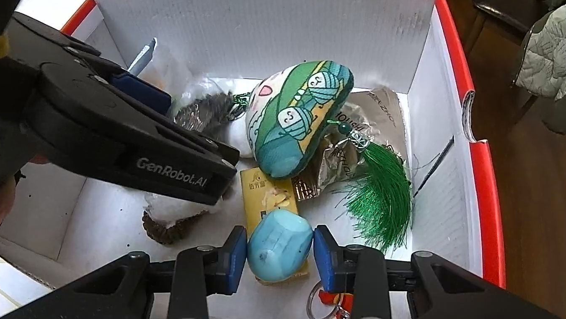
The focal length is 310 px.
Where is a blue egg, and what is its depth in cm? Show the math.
Location: (279, 250)
Edge pixels: (274, 284), (285, 209)
Apparent size = sqrt((285 - 274)^2 + (284 - 209)^2) = 76 px
Physical size: about 3.5 cm
Distance = focal length * physical size / apparent size = 310 * 3.5 / 76 = 14.3 cm
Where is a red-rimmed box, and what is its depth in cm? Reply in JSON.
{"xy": [455, 47], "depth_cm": 14.5}
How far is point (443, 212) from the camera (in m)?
0.148
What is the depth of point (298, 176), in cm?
19.6
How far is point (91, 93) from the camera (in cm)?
8.6
